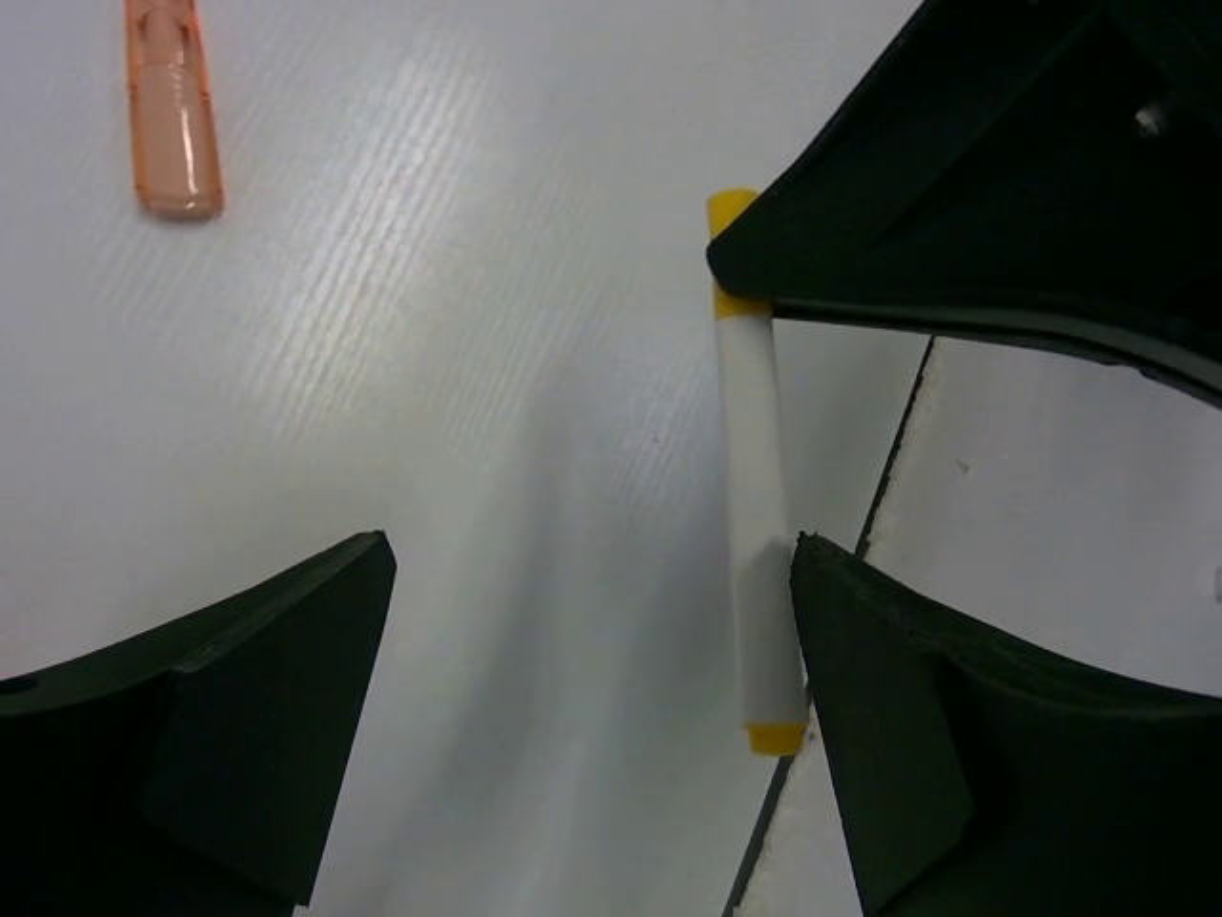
Looking at the picture, what's the actual width of the yellow-capped pen at (760, 535)? Answer in cm. Answer in a sentence. Answer: For the yellow-capped pen at (760, 535), the width is 1.3 cm.
Which is further into the scene, the orange-capped pen at (176, 157) or the yellow-capped pen at (760, 535)? Answer in a sentence. Answer: From the camera's viewpoint, the farther of the orange-capped pen at (176, 157) and the yellow-capped pen at (760, 535) is the orange-capped pen.
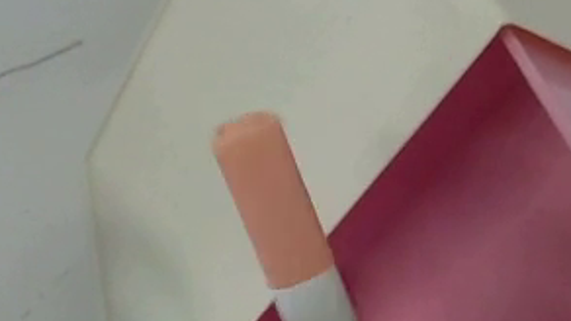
Looking at the picture, what's the actual width of the peach cap? Answer in cm. Answer in a sentence. Answer: For the peach cap, the width is 1.2 cm.
Which is further into the scene, the pink container at (550, 247) or the peach cap? Answer in a sentence. Answer: From the camera's viewpoint, the farther of the pink container at (550, 247) and the peach cap is the pink container.
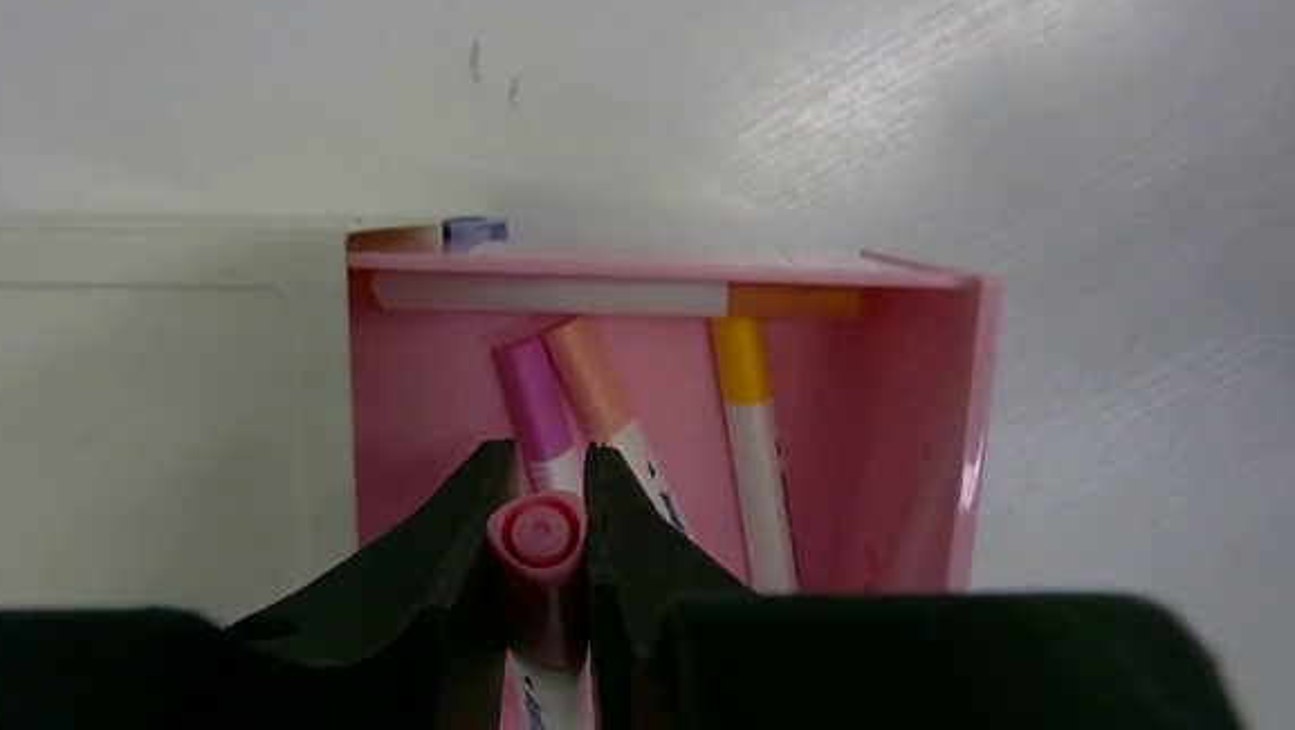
Looking at the picture, what's the actual width of the orange cap at (593, 387)? Answer in cm. Answer in a sentence. Answer: For the orange cap at (593, 387), the width is 1.4 cm.
